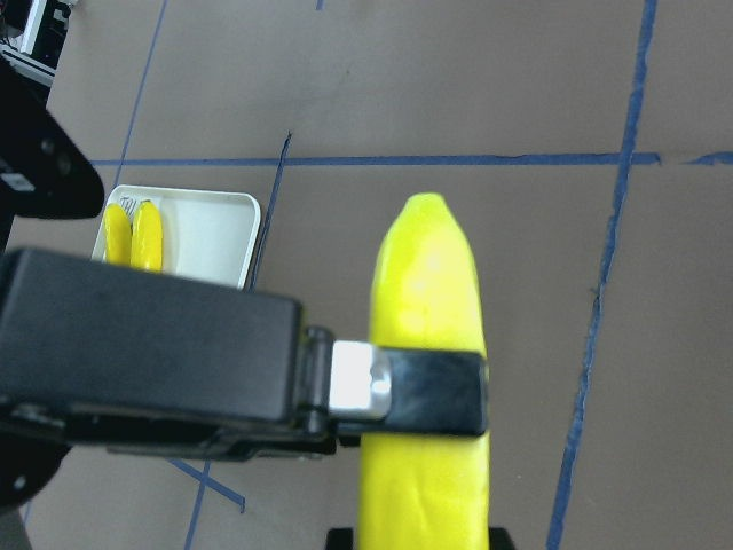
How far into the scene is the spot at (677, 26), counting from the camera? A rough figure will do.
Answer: Approximately 42 cm.
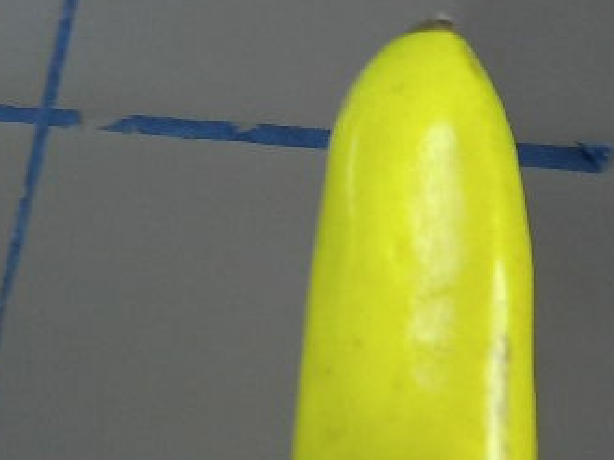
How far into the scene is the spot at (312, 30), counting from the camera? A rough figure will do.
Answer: Approximately 43 cm.
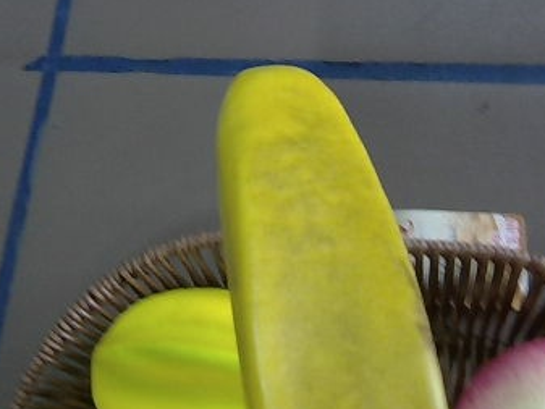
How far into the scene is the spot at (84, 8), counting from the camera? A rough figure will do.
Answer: Approximately 44 cm.
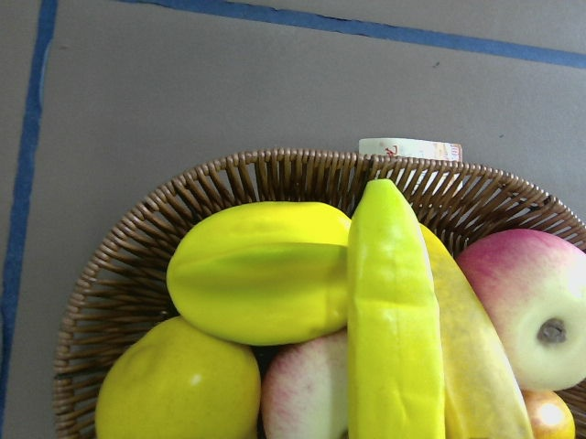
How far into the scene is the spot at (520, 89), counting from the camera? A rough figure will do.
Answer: Approximately 29 cm.
